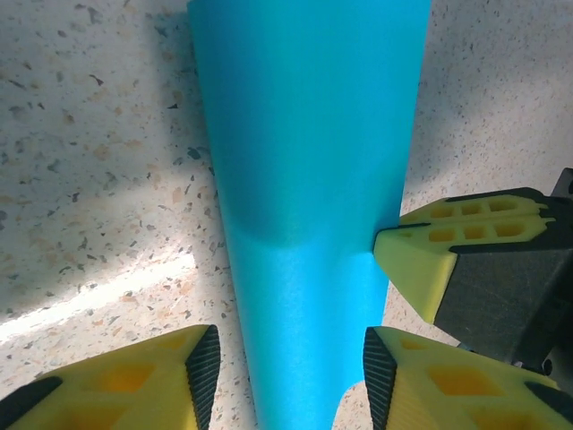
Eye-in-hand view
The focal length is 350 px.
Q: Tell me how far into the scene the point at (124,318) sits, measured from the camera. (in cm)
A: 11.6 cm.
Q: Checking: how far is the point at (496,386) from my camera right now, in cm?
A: 6.1 cm.
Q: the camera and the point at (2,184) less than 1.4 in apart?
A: Nope.
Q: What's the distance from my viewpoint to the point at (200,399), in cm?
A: 7.8 cm.
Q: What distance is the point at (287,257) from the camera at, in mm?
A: 122 mm.
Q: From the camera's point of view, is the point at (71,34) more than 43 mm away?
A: Yep.
